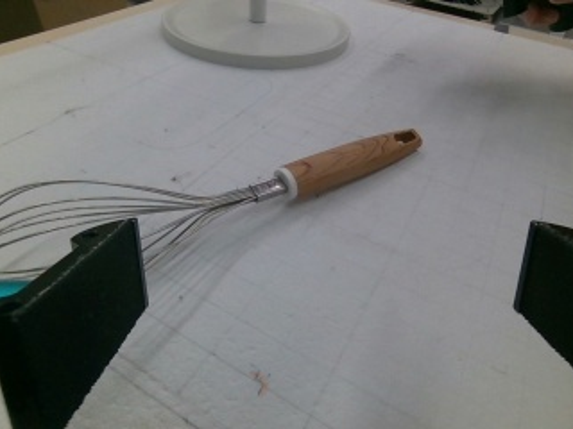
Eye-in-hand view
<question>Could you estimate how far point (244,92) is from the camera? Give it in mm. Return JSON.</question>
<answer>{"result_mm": 342}</answer>
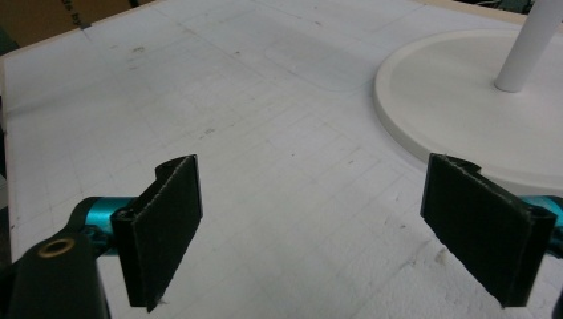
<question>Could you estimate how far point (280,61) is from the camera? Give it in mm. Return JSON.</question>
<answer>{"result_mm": 328}</answer>
